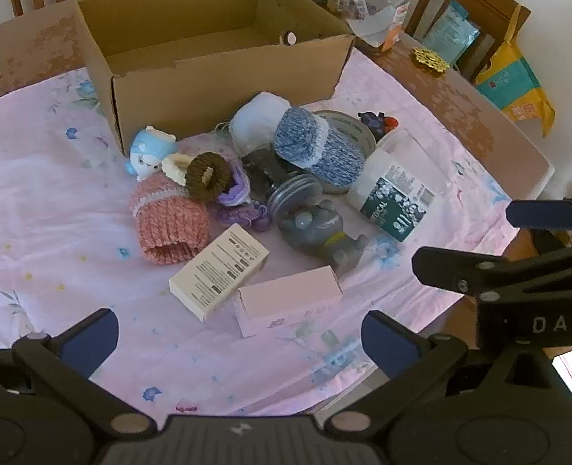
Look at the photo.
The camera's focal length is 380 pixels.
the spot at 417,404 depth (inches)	2.7
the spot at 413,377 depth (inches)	3.0
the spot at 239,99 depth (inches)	15.3
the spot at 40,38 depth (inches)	18.7
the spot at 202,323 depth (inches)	11.6
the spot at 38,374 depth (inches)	2.6
